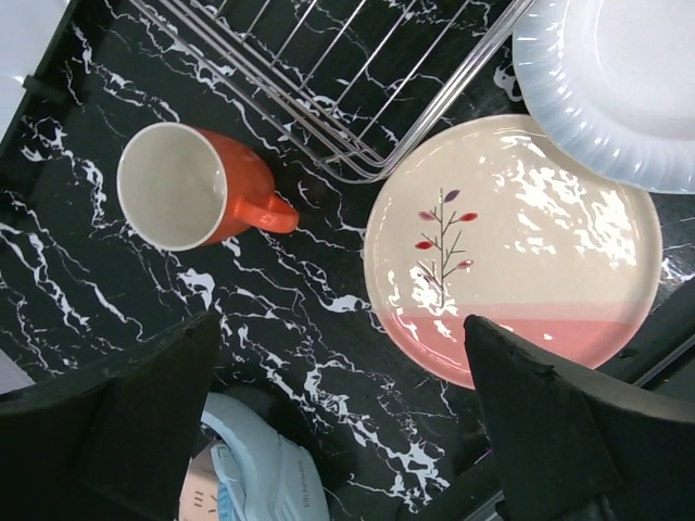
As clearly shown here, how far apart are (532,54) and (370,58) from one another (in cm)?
11.7

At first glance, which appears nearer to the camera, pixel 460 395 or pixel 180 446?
pixel 180 446

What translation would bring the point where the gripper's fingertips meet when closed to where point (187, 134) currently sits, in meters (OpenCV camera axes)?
(-0.102, -0.103, 0.121)

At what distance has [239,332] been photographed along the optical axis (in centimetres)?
39.6

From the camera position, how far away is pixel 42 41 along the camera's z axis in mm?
369

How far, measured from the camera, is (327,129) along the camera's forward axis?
0.342 m

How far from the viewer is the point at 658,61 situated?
26.4 cm

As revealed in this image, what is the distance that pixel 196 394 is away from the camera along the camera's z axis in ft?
0.404

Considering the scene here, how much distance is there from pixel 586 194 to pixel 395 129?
0.147 meters

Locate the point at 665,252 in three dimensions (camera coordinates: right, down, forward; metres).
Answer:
(0.226, -0.009, 0.299)

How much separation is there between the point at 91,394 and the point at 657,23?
0.346 metres

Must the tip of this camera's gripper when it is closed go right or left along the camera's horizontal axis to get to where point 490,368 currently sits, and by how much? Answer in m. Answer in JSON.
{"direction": "right", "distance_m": 0.043}

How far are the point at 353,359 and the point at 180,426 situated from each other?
0.878ft

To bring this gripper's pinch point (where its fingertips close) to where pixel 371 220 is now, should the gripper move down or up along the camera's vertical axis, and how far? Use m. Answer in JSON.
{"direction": "up", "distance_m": 0.054}

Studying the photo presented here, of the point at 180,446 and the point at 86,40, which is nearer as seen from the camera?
the point at 180,446

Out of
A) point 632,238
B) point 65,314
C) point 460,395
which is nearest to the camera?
point 632,238

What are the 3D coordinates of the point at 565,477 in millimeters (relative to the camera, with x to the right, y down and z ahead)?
(43, 42, 83)

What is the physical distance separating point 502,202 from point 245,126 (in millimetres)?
219

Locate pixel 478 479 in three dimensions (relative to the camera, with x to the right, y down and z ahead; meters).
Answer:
(0.112, 0.187, 0.365)

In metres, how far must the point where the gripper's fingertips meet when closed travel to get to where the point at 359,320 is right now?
0.218

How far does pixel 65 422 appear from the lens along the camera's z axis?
0.066 m

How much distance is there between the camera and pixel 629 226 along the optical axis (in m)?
0.294

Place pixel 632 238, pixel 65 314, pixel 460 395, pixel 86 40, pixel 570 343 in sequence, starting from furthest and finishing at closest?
pixel 65 314, pixel 86 40, pixel 460 395, pixel 570 343, pixel 632 238

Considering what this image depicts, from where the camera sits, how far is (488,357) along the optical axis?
0.126m

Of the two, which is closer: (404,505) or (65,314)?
(404,505)

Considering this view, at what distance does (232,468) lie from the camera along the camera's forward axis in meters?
0.327

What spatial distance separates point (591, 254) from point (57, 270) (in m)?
0.498
